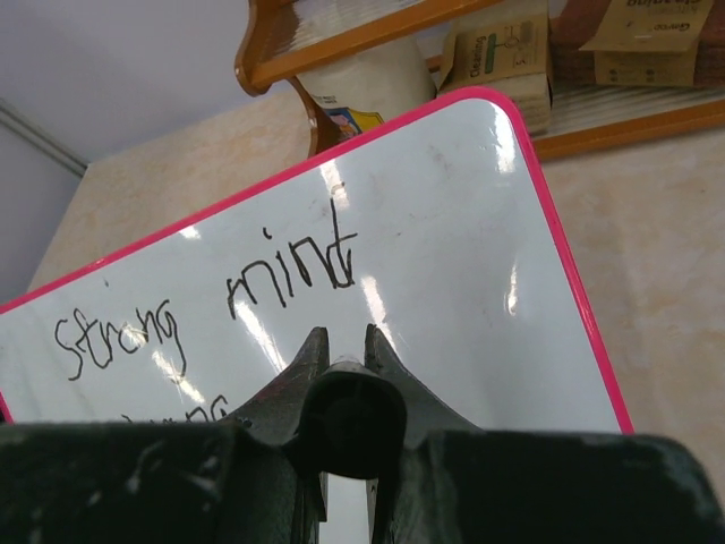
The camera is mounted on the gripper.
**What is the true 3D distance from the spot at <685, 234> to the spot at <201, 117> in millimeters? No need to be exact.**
741 millimetres.

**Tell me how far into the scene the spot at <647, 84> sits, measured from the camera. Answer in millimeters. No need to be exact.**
383 millimetres.

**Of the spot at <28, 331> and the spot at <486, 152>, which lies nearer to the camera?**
The spot at <486, 152>.

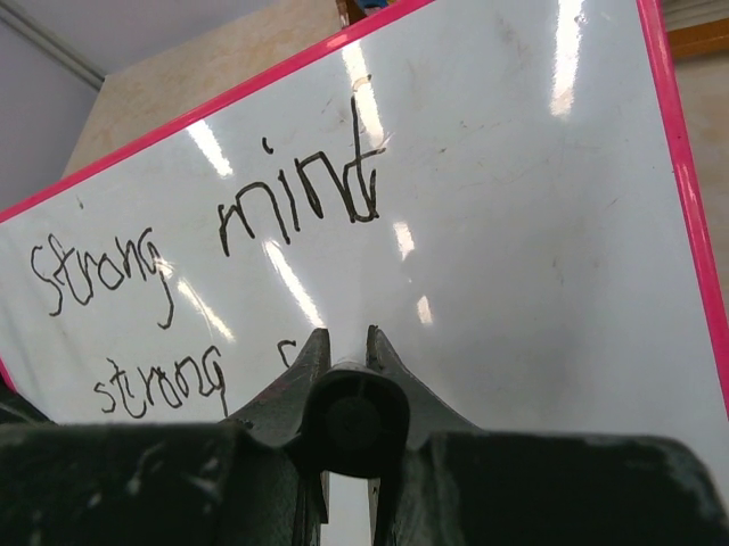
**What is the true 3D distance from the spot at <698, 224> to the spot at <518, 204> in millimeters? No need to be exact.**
57 millimetres.

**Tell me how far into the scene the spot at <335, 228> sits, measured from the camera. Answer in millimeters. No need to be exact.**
195 millimetres.

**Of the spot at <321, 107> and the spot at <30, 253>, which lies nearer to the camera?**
The spot at <321, 107>.

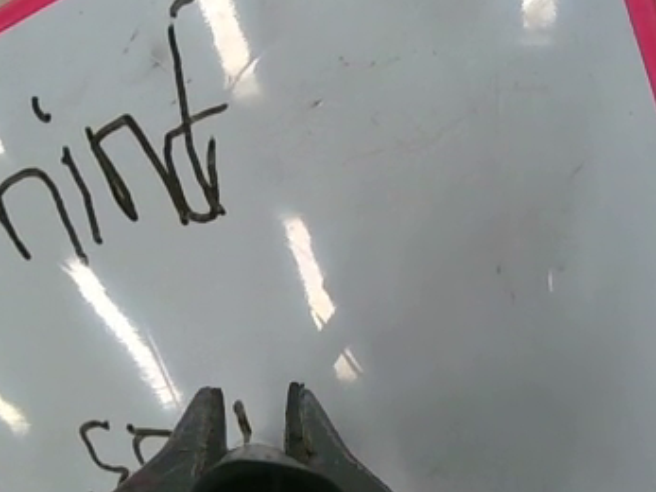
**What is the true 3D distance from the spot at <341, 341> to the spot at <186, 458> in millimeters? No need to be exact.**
92 millimetres.

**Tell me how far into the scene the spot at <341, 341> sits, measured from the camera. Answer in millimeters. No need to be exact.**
197 millimetres.

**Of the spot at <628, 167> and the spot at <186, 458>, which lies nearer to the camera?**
The spot at <186, 458>.

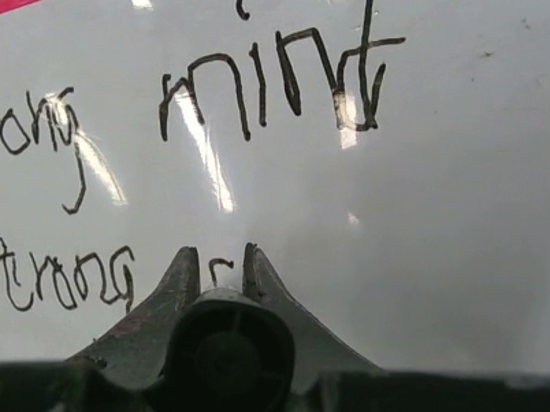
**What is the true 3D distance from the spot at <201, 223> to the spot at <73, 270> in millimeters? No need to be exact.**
81 millimetres.

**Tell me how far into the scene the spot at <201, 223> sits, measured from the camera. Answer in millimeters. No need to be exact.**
207 millimetres.

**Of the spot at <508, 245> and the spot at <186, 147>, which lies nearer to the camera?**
The spot at <508, 245>.

